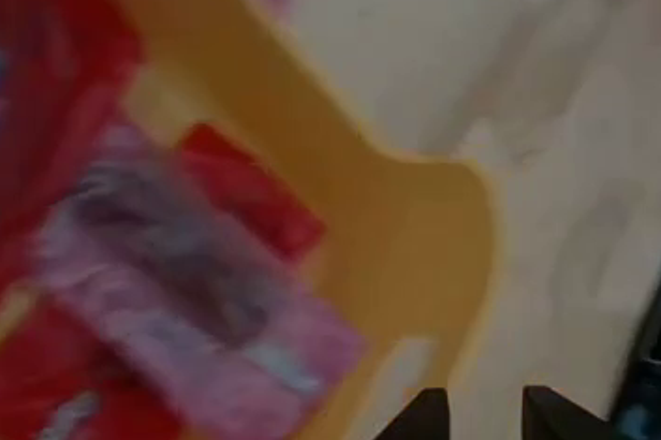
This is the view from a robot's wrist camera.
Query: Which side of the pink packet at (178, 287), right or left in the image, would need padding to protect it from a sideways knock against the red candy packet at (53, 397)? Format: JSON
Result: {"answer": "left"}
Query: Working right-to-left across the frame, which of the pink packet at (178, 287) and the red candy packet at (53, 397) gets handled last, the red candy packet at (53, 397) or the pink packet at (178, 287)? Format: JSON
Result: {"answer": "the red candy packet"}
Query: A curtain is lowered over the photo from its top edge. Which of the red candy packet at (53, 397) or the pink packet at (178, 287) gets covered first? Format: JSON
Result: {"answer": "the pink packet"}
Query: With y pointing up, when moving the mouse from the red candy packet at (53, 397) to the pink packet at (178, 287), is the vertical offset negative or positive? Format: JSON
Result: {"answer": "positive"}
